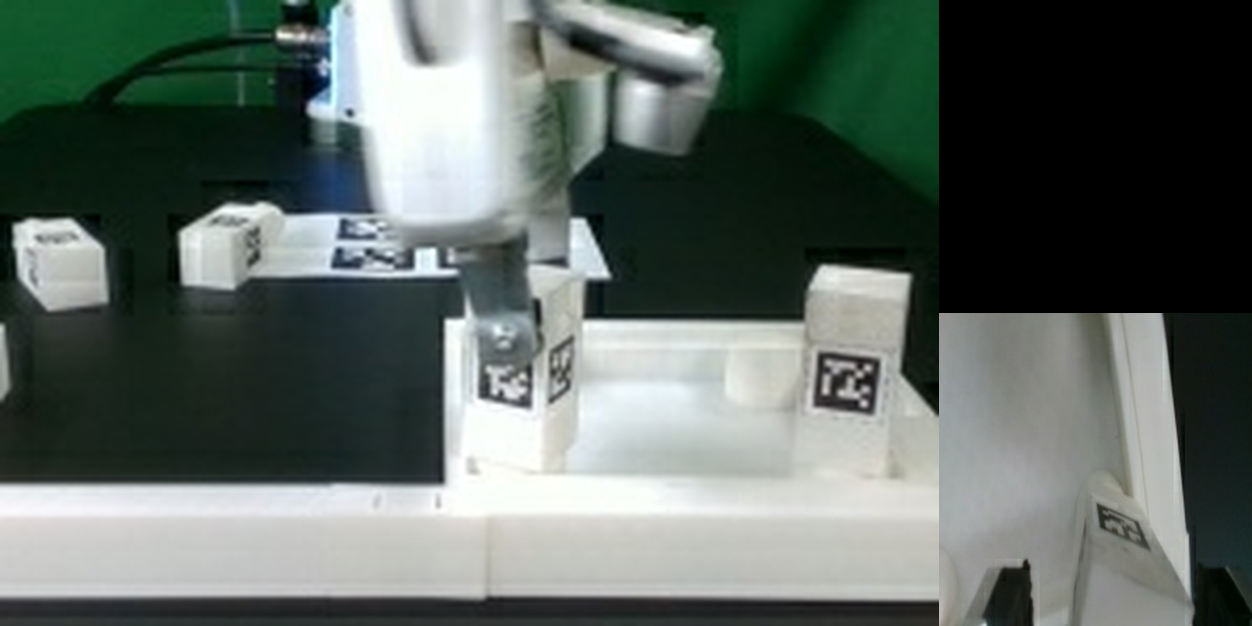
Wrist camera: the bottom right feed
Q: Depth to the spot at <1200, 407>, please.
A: Approximately 14.9 centimetres
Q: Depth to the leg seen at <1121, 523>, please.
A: Approximately 9.4 centimetres
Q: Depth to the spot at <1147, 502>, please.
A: Approximately 12.5 centimetres
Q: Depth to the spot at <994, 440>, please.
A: Approximately 14.1 centimetres
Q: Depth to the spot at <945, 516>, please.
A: Approximately 14.3 centimetres
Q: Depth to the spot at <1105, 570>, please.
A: Approximately 6.2 centimetres
